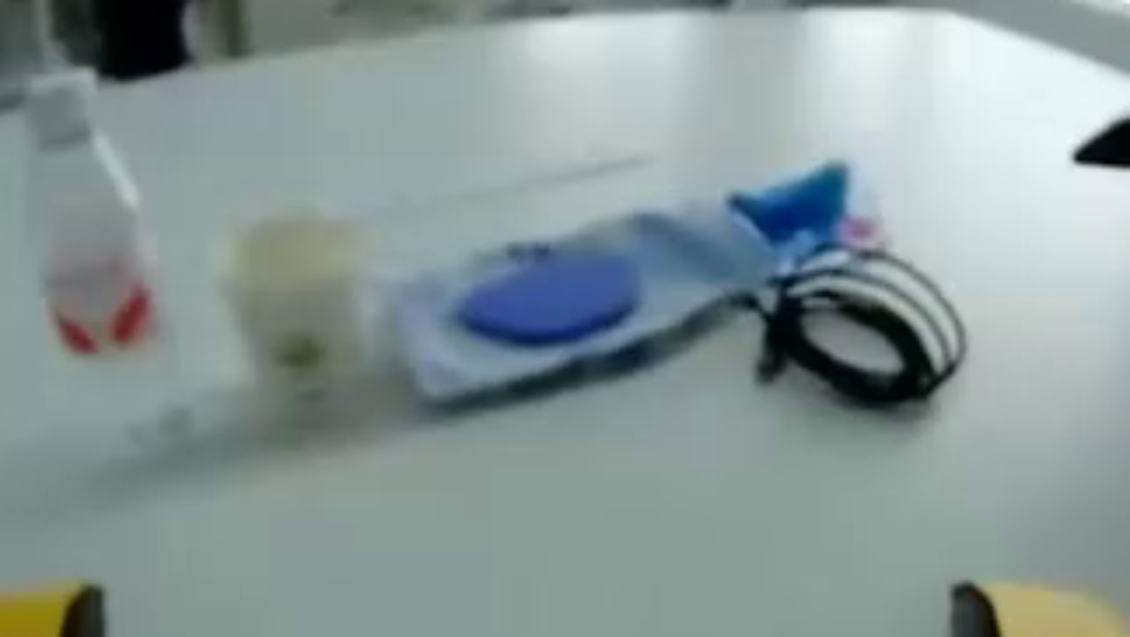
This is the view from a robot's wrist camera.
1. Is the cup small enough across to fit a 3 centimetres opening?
No.
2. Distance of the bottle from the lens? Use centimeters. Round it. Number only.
26
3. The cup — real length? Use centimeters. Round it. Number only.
9
